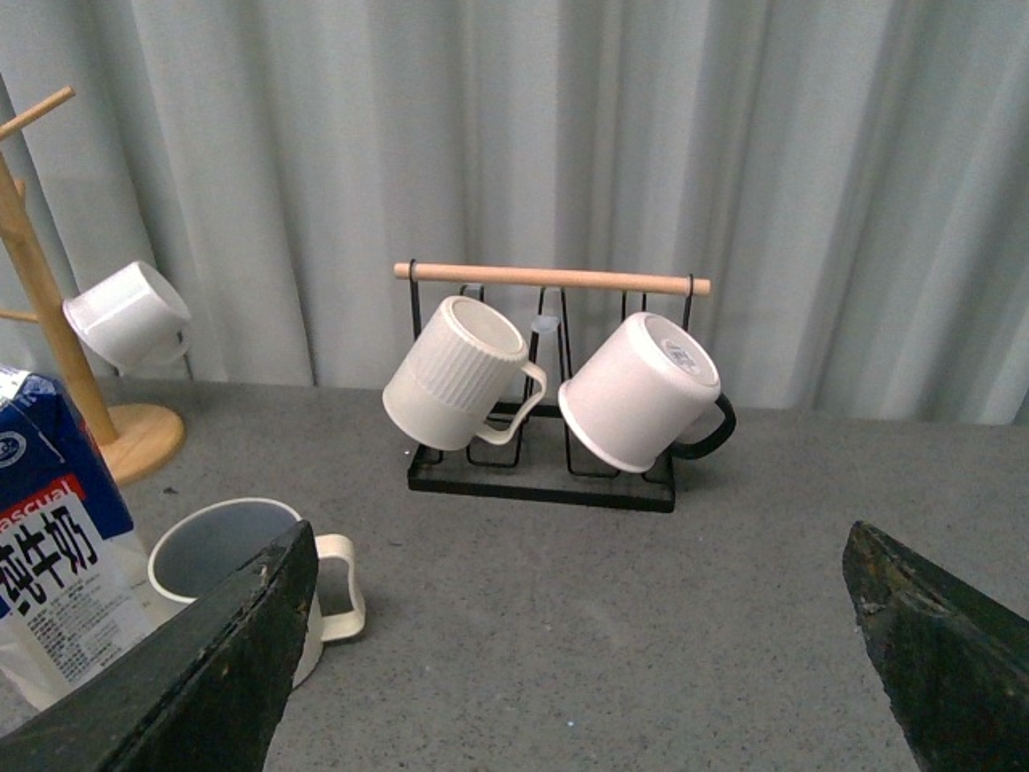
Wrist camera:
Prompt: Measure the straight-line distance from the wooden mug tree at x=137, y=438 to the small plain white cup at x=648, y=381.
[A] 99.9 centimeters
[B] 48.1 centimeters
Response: [B] 48.1 centimeters

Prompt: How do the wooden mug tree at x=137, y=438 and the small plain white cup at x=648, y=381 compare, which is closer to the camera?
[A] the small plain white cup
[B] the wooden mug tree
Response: [A] the small plain white cup

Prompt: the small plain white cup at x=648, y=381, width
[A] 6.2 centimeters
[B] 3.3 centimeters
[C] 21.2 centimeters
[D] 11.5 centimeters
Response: [D] 11.5 centimeters

